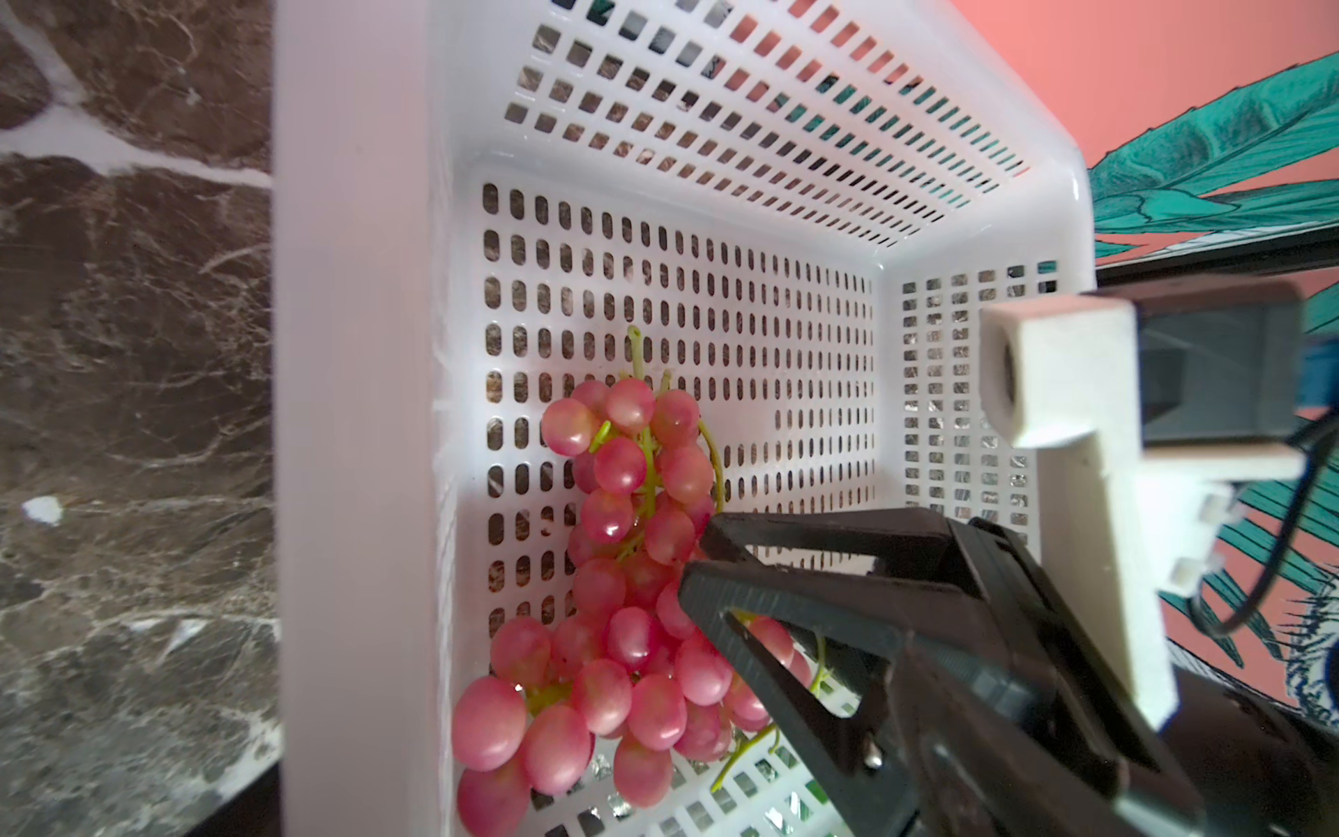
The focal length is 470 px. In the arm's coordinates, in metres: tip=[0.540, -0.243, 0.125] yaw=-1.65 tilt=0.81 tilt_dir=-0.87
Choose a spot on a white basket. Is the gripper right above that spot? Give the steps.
White basket: at (634, 193)
Spot straight below the gripper: (500, 569)
Error right in the picture ~ 0.054 m
Error up in the picture ~ 0.147 m
Picture right, in the arm's axes = (cos(yaw), sin(yaw)) = (cos(-1.65), sin(-1.65)) = (-0.079, -0.997)
Picture up, in the arm's axes = (-sin(yaw), cos(yaw)) = (0.997, -0.079)
Move = error right * picture right + error up * picture up = 0.054 * (-0.079, -0.997) + 0.147 * (0.997, -0.079) = (0.142, -0.065) m
Target = tip + move = (0.540, -0.243) + (0.142, -0.065) = (0.682, -0.308) m
Length of the move = sqrt(0.142**2 + (-0.065)**2) = 0.156 m
Lined up (within 0.02 m)? 0.156 >= 0.02, so no
